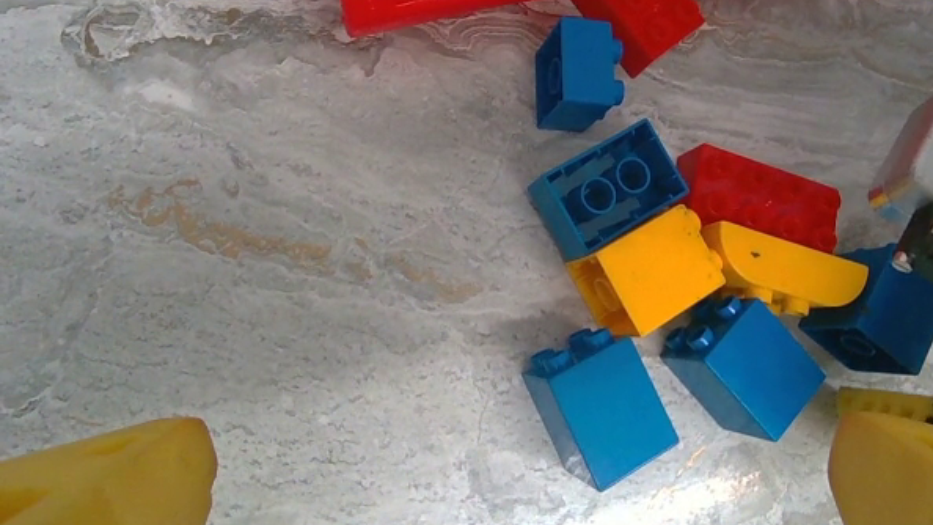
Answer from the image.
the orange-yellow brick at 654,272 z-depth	8.2 inches
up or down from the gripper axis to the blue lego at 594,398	Down
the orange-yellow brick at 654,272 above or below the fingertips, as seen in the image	Above
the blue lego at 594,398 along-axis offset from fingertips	3.3 inches
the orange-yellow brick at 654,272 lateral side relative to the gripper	Right
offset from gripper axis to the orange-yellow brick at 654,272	Right by 1.8 inches; down by 1.3 inches
